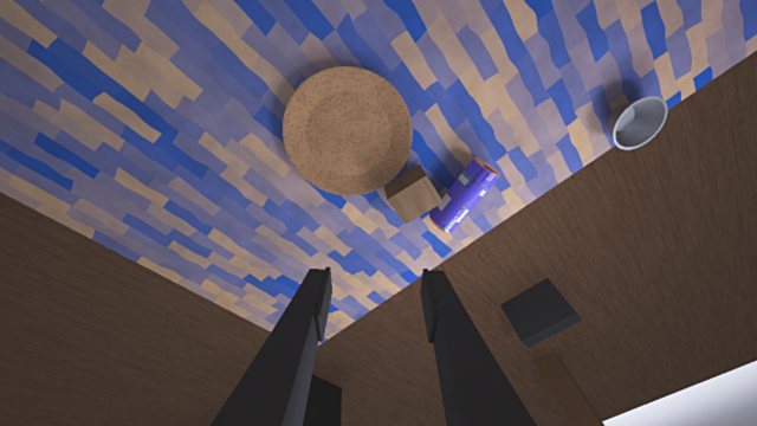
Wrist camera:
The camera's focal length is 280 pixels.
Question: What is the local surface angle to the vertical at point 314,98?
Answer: Roughly 71 degrees.

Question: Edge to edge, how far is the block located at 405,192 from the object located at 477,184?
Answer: Roughly 0.4 inches.

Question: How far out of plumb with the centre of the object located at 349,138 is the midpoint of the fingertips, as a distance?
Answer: Roughly 1.4 inches.

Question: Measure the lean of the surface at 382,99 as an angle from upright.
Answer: Roughly 71 degrees.

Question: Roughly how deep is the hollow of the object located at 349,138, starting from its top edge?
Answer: Roughly 0.5 inches.

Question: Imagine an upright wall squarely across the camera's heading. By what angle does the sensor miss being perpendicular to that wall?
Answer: Roughly 31 degrees.

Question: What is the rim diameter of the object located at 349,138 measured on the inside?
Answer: Roughly 7.8 inches.

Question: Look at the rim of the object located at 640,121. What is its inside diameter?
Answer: Roughly 3.0 inches.

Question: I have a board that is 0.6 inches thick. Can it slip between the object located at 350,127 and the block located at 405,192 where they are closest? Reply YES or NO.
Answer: NO.

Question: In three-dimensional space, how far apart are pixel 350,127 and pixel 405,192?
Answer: Roughly 5.3 inches.

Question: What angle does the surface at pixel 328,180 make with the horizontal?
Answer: Roughly 21 degrees.

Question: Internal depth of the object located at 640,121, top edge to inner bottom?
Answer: Roughly 1.4 inches.

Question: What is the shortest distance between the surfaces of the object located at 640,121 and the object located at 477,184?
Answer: Roughly 7.1 inches.

